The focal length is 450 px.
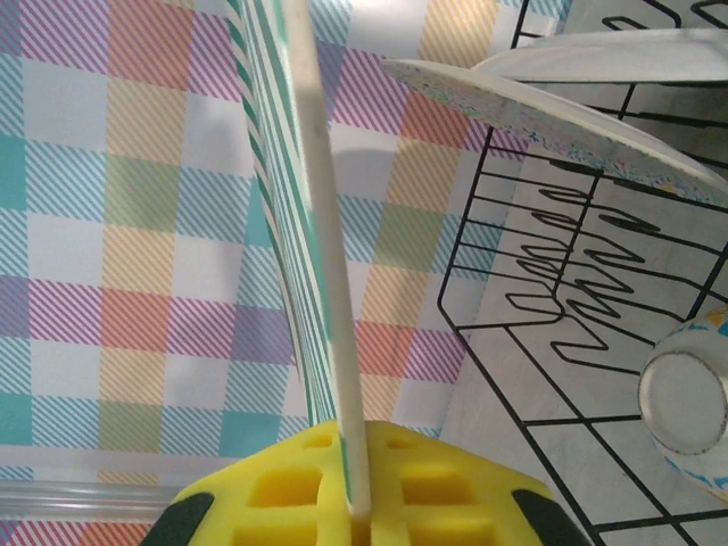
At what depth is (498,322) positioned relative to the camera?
23.20 inches

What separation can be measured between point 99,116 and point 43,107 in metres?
0.060

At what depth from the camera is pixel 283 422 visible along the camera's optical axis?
0.698 m

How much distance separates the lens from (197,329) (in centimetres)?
62.7

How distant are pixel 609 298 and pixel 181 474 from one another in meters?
0.662

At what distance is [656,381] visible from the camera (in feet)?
0.821

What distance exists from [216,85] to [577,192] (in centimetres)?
42.4

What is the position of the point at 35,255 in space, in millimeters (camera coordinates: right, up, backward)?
(-410, 24, -563)

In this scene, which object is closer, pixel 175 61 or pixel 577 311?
pixel 577 311

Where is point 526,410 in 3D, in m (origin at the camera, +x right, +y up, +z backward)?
(0.190, -0.153, -0.502)

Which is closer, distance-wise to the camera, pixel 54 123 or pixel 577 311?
pixel 577 311

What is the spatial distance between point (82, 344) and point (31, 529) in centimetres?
29.0

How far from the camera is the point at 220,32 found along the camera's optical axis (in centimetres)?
51.0

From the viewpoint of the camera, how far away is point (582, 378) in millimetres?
421

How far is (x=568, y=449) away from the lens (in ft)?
1.402

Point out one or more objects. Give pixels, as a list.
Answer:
- pale speckled plate [569, 125]
- rack wires [501, 262]

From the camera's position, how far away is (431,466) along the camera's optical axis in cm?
7.0

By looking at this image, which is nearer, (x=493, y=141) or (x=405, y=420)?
(x=493, y=141)
